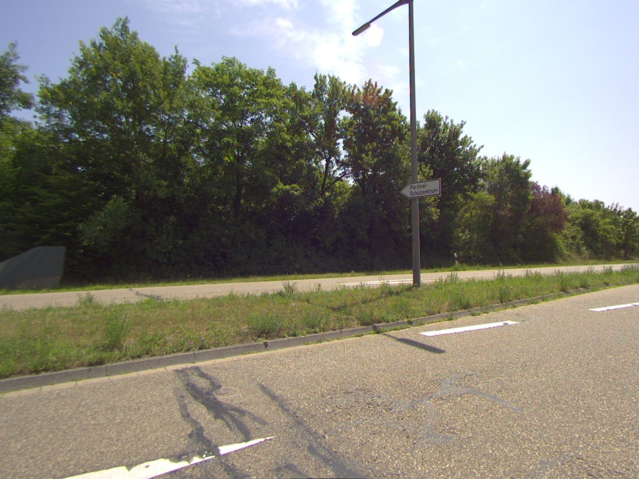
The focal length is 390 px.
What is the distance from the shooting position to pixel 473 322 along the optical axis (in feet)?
23.4

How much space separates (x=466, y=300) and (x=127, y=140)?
16723 millimetres

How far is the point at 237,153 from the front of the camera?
83.5 ft

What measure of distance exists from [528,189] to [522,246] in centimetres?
560

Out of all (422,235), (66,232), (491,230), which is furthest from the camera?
(491,230)

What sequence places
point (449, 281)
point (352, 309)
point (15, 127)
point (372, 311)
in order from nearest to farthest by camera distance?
point (372, 311), point (352, 309), point (449, 281), point (15, 127)

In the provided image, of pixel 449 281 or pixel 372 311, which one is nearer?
pixel 372 311

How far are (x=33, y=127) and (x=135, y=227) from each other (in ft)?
20.2

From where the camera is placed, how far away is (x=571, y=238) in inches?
1801

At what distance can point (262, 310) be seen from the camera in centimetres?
724

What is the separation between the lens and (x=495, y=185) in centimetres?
3784

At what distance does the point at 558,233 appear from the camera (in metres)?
44.8

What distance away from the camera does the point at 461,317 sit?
7614mm

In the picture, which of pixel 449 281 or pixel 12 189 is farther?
pixel 12 189

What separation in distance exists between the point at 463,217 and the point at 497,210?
5926 mm

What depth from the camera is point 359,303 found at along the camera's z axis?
840cm

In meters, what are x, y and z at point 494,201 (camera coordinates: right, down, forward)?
(16.63, -3.43, 37.00)

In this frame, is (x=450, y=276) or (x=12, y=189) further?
(x=12, y=189)

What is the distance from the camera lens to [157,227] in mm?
22245

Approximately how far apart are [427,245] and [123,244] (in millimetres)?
23922

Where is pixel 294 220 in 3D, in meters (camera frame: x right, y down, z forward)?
(-1.68, -1.26, 26.76)

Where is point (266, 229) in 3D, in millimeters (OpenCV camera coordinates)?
(-3419, -635, 25577)

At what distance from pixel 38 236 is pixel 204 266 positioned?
767cm
